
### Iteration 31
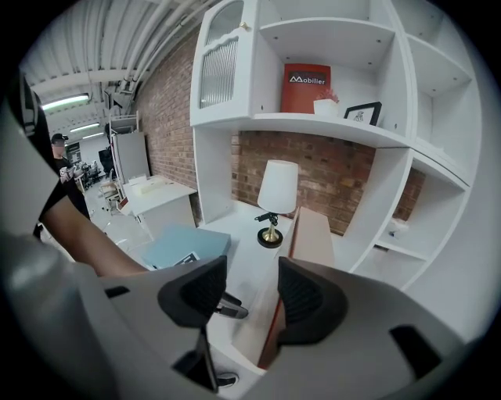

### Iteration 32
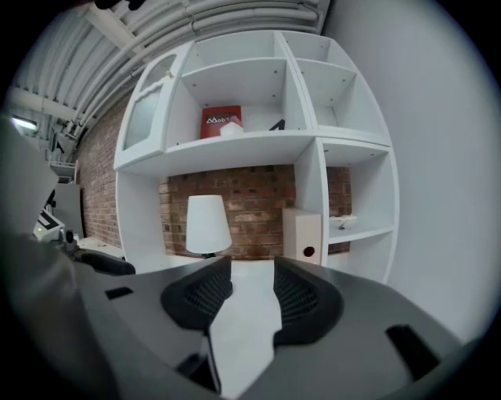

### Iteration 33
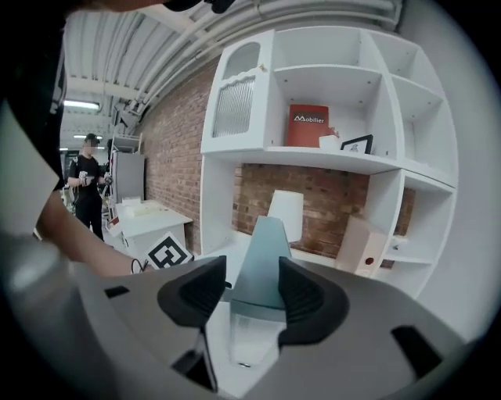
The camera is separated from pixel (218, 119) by forty-two centimetres.
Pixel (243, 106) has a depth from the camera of thirty-six centimetres.
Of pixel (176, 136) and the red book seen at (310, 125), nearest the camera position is the red book seen at (310, 125).
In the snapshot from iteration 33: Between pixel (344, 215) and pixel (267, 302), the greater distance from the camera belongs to pixel (344, 215).
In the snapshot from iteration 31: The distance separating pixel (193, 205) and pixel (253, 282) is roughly one hundred seventeen centimetres.
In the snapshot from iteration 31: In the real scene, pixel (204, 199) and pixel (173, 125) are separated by one hundred twelve centimetres, point to point.
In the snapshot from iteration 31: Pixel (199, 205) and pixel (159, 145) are one hundred nineteen centimetres apart.
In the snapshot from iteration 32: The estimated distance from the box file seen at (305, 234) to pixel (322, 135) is twenty-four centimetres.
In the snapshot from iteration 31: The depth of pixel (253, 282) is thirty-eight centimetres.
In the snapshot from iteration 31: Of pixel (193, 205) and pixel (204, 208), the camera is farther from pixel (193, 205).
